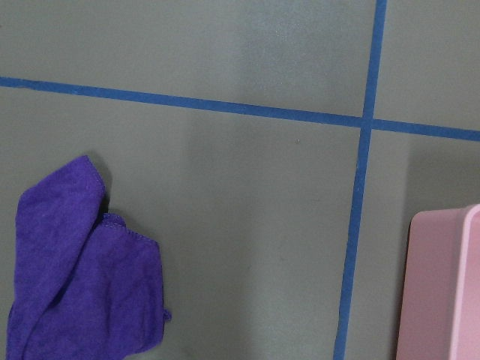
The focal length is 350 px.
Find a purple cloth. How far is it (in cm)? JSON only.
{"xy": [88, 303], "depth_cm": 28.5}
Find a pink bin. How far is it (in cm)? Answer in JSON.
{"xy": [440, 305], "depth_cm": 24.3}
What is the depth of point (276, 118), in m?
0.335
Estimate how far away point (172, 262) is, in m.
0.337
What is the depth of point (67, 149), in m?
0.348
